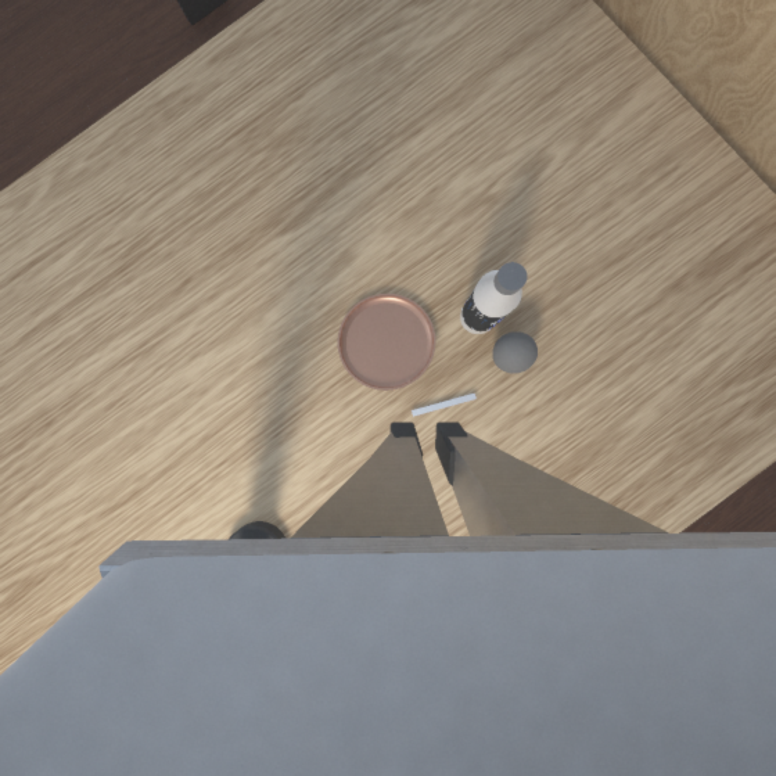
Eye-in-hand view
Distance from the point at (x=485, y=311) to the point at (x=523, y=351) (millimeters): 76
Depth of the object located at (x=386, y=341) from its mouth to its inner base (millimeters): 8
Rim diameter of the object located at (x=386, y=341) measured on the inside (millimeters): 137
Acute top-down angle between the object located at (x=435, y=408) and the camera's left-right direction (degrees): 16
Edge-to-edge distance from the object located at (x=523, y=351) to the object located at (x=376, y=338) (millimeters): 79
